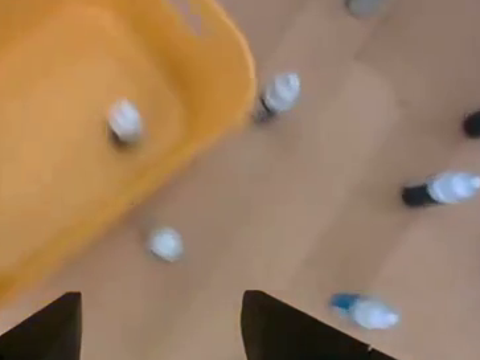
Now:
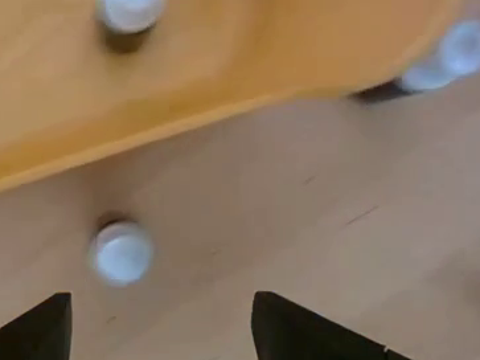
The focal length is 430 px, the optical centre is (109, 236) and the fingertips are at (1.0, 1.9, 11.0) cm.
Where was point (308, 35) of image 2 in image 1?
[212, 110]
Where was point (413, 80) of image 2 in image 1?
[272, 108]
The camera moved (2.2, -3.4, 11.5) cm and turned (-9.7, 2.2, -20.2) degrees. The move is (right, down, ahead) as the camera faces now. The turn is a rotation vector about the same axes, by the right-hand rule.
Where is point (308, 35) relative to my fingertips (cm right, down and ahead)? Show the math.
In image 1: (212, 110)
Lens distortion: small
Without the rotation = (212, 110) rotated by (9.7, -2.2, 20.2) degrees = (252, 73)
Disparity in x = 252 - 308 = -56 px
Pixels from centre = 252 - 109 = 143 px
Depth = (focal length * move right - pixels from centre * move ahead) / disparity = (430 * 2.2 - 143 * 11.5) / (-56) = (946 - 1644.5) / (-56) = -698.5 / (-56) = 12.5 cm
Right of the camera = (x - centre x) * depth / focal length = (308 - 109) * 12.5 / 430 = 5.8 cm
Down from the camera = (y - centre y) * depth / focal length = (35 - 236) * 12.5 / 430 = -5.8 cm
Offset = (right, down, depth) - fingertips = (5.8, -5.8, 12.5) - (1.0, 1.9, 11.0) = (4.8, -7.7, 1.5) cm
Between the fingers? no
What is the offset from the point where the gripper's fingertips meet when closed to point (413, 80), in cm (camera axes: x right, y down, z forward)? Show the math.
In image 1: (272, 108)
Lens distortion: small
Without the rotation = (272, 108) rotated by (9.7, -2.2, 20.2) degrees = (310, 94)
Disparity in x = 310 - 413 = -103 px
Pixels from centre = 310 - 109 = 201 px
Depth = (focal length * move right - pixels from centre * move ahead) / disparity = (430 * 2.2 - 201 * 11.5) / (-103) = (946 - 2311.5) / (-103) = -1365.5 / (-103) = 13.3 cm
Right of the camera ~ 9.6 cm
Down from the camera ~ -4.9 cm
Offset = (right, down, depth) - fingertips = (9.6, -4.9, 13.3) - (1.0, 1.9, 11.0) = (8.6, -6.8, 2.3) cm
Between the fingers? no
